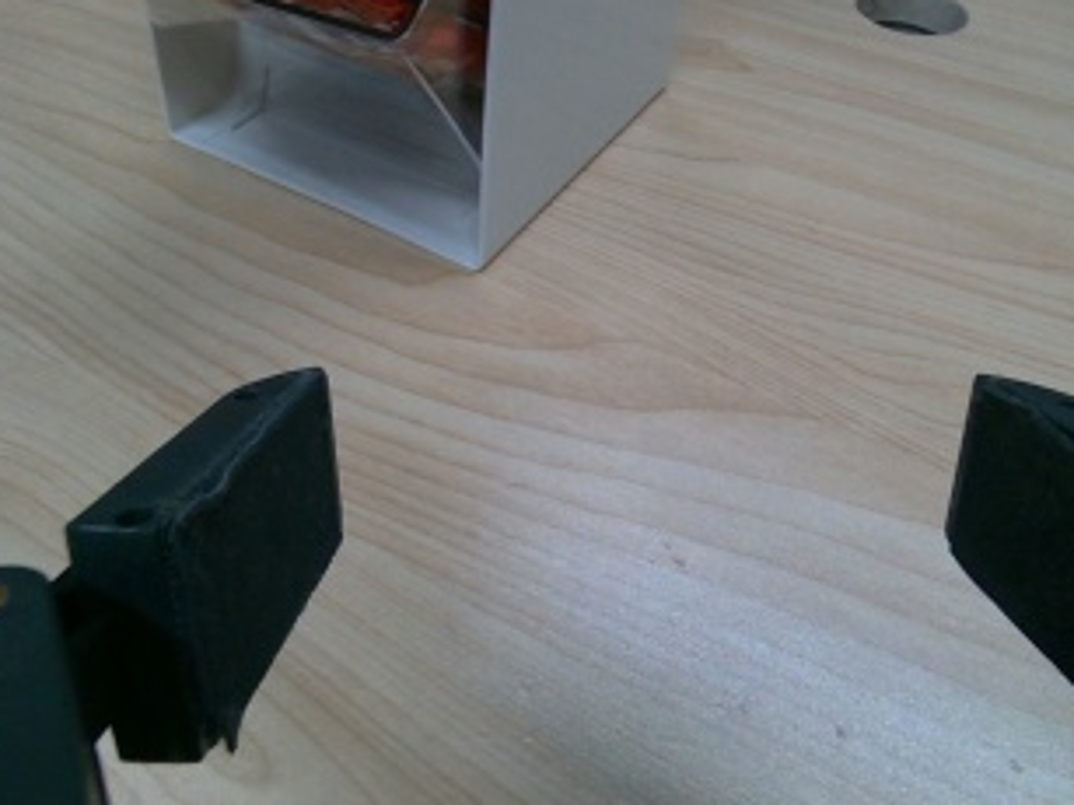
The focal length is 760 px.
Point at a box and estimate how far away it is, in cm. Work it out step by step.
Location: (309, 99)
Endpoints: (177, 133), (638, 109)
Span in pixels = sqrt((638 - 177)**2 + (133 - 109)**2) = 462 px
True span ~ 16.6 cm
Depth = focal length * true span / span in pixels = 760 * 16.6 / 462 = 27.3 cm
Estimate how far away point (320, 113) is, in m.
0.277
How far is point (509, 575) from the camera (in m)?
0.169
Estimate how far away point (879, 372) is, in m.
0.207
